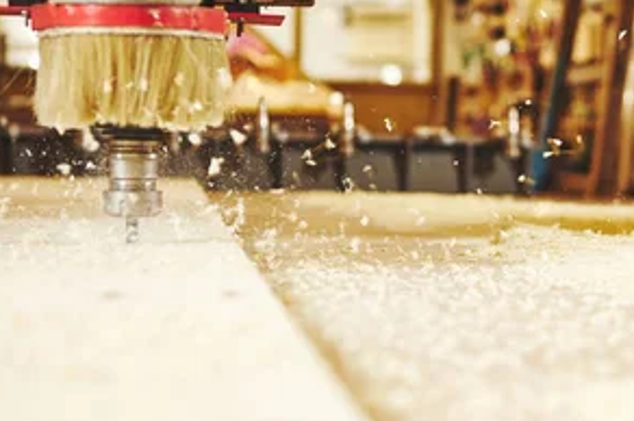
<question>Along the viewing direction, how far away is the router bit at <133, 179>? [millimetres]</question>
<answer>1345 mm.</answer>
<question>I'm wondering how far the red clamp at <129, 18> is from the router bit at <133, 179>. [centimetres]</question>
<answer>15.9 cm.</answer>
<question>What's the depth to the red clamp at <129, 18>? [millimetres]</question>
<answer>1234 mm.</answer>
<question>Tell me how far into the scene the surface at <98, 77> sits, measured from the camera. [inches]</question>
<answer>48.9 in.</answer>
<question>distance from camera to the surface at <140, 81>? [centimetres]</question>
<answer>124.9 cm.</answer>
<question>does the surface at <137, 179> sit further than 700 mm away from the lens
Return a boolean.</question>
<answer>True</answer>
